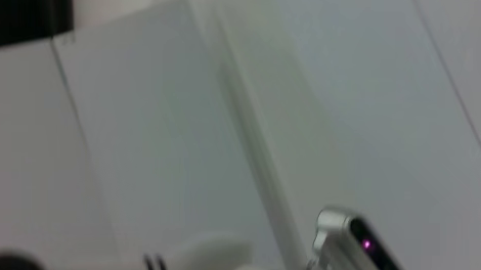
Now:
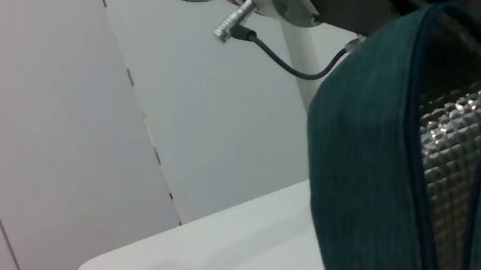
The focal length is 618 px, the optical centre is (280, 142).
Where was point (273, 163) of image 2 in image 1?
out of view
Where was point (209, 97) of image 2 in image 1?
out of view
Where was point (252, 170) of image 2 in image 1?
out of view
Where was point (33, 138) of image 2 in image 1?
out of view
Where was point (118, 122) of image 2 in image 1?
out of view
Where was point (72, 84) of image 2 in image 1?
out of view
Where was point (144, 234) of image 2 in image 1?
out of view
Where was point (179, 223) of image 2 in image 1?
out of view
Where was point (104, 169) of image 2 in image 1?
out of view
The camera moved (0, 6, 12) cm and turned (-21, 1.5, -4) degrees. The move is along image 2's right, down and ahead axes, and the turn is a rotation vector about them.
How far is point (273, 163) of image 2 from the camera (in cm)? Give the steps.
In image 1: out of view, so can't triangulate
Depth by eye ≈ 140.7 cm
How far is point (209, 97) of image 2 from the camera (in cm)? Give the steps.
In image 1: out of view, so can't triangulate
Depth by eye ≈ 136.1 cm
